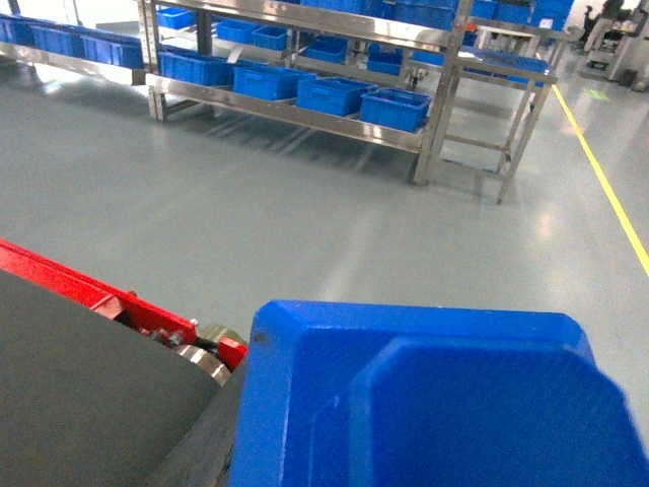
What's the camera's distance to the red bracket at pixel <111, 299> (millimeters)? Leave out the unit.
441

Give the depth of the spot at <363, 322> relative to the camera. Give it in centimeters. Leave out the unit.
8.1

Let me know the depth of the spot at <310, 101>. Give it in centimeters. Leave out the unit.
252.3

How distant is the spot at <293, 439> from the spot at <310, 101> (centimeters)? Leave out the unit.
264.3

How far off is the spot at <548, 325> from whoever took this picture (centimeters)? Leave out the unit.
7.5

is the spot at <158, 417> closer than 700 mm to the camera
Yes

